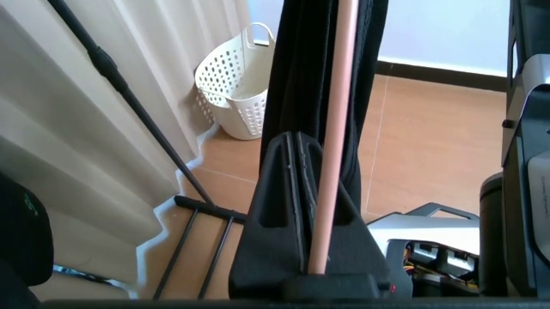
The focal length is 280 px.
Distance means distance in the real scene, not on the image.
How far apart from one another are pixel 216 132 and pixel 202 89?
344 mm

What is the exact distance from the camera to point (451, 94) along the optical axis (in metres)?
1.354

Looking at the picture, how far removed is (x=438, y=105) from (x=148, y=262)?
1.473 meters

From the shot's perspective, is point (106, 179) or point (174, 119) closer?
point (106, 179)

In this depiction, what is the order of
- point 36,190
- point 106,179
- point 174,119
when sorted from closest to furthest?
point 36,190, point 106,179, point 174,119

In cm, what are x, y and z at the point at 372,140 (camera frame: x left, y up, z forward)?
(-45.5, 5.8, 127.6)

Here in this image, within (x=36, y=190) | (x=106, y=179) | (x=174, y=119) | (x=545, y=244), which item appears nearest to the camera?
(x=545, y=244)

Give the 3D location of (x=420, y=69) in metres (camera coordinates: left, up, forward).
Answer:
(-0.730, 0.415, 1.372)

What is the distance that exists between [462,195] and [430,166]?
0.528 ft

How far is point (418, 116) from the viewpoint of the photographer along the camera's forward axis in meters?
1.316

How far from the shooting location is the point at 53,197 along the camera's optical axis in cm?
66.5

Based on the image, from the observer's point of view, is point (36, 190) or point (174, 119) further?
point (174, 119)

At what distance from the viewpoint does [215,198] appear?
4.000 feet

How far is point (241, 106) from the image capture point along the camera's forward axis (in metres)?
1.081

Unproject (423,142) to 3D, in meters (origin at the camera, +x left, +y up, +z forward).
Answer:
(-0.668, 0.044, 1.236)

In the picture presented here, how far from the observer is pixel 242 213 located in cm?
117.0

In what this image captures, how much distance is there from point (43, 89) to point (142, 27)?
328 millimetres

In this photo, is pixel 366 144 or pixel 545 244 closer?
pixel 545 244

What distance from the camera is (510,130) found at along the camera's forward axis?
324 millimetres

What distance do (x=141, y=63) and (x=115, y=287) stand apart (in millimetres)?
756

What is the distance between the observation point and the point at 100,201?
784 millimetres

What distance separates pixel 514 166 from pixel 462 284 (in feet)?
2.013

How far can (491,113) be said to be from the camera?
126.9 centimetres
